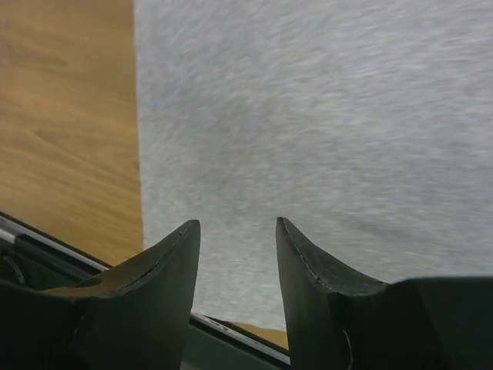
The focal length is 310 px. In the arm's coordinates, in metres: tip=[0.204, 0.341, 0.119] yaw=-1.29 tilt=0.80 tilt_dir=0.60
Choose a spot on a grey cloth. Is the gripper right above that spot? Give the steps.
Grey cloth: pixel (333, 116)
Where the gripper would land: (279, 197)
Offset right in the image ~ 0.039 m
Offset up in the image ~ 0.060 m
Image right, in the arm's axes = (cos(yaw), sin(yaw)) = (cos(-1.29), sin(-1.29)) = (0.277, -0.961)
Image up, in the arm's axes = (-sin(yaw), cos(yaw)) = (0.961, 0.277)
Move = offset right * image right + offset up * image up = 0.039 * (0.277, -0.961) + 0.060 * (0.961, 0.277) = (0.068, -0.021) m
Target = tip + move = (0.204, 0.341) + (0.068, -0.021) = (0.272, 0.320) m
Length of the move = sqrt(0.068**2 + (-0.021)**2) = 0.071 m
Lined up (within 0.02 m)? 0.071 >= 0.02, so no
